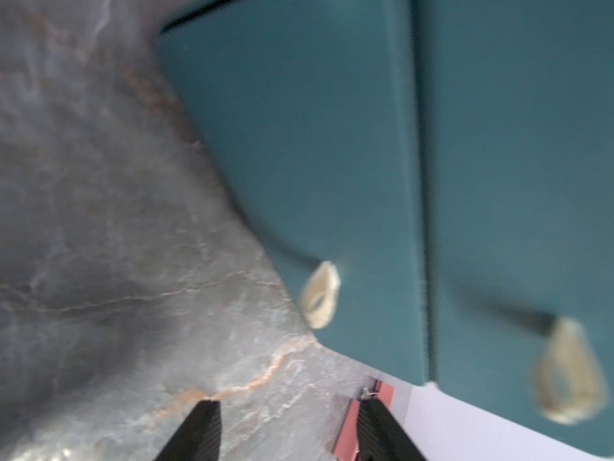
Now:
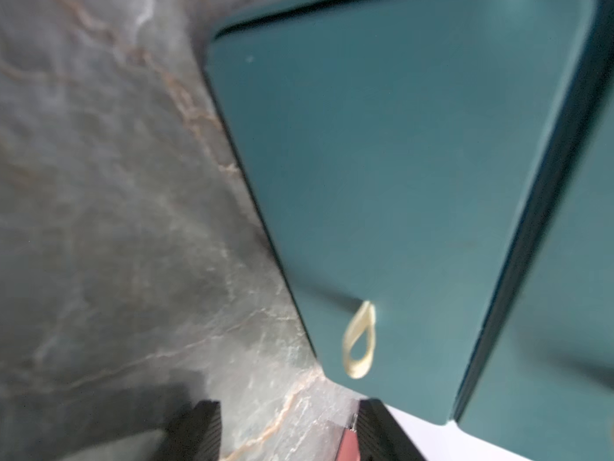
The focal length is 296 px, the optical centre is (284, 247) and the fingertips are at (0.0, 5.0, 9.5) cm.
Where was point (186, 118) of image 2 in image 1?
[148, 103]
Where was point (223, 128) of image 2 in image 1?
[185, 109]
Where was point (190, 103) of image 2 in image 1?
[151, 90]
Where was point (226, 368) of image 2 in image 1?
[204, 318]
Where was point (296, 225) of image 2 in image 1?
[254, 193]
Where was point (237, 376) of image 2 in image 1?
[216, 327]
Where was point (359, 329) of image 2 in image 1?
[320, 285]
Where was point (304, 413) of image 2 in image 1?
[297, 375]
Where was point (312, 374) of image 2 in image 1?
[305, 339]
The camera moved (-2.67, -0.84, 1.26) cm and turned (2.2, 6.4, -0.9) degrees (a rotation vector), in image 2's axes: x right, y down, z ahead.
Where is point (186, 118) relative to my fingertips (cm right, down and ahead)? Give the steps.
Match in image 1: (148, 103)
Lens distortion: small
Corrected for the turn = (148, 103) rotated by (-2.2, -6.4, 0.9) degrees = (111, 106)
Shift in x = 111 - 186 = -75 px
Pixels from centre = 111 - 284 = -173 px
Depth = (focal length * move right - pixels from centre * move ahead) / shift = (296 * (-2.67) - (-173) * 1.26) / (-75) = (-790.32 - (-217.98)) / (-75) = -572.34 / (-75) = 7.6 cm
Right of the camera ~ -2.5 cm
Down from the camera ~ -3.1 cm
Offset = (right, down, depth) - fingertips = (-2.5, -3.1, 7.6) - (0.0, 5.0, 9.5) = (-2.5, -8.1, -1.9) cm
Between the fingers? no
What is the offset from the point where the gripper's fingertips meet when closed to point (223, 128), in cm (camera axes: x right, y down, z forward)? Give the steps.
Match in image 1: (185, 109)
Lens distortion: small
Corrected for the turn = (185, 109) rotated by (-2.2, -6.4, 0.9) degrees = (151, 115)
Shift in x = 151 - 223 = -72 px
Pixels from centre = 151 - 284 = -133 px
Depth = (focal length * move right - pixels from centre * move ahead) / shift = (296 * (-2.67) - (-133) * 1.26) / (-72) = (-790.32 - (-167.58)) / (-72) = -622.74 / (-72) = 8.6 cm
Right of the camera ~ -1.8 cm
Down from the camera ~ -3.3 cm
Offset = (right, down, depth) - fingertips = (-1.8, -3.3, 8.6) - (0.0, 5.0, 9.5) = (-1.8, -8.3, -0.9) cm
Between the fingers? no
